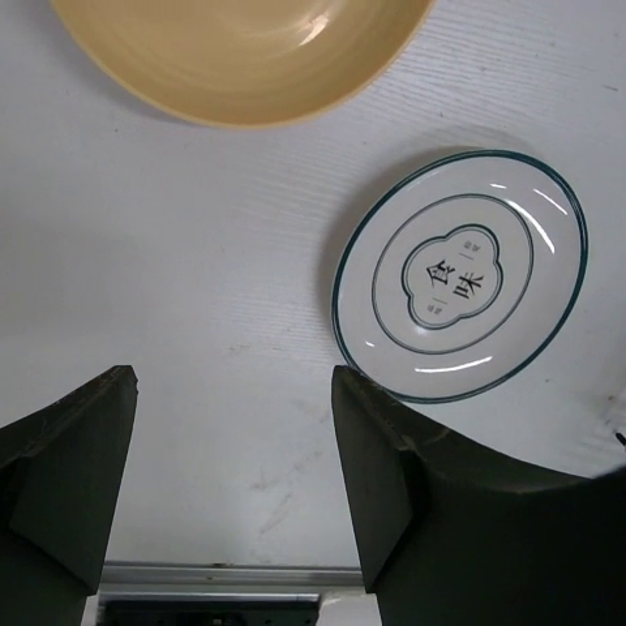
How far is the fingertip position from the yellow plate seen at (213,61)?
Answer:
188 millimeters
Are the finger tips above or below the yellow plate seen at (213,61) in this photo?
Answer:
below
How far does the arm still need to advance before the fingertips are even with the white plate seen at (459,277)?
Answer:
160 millimeters
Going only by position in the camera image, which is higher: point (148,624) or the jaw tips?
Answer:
the jaw tips
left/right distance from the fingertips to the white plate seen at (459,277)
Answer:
right: 150 millimeters
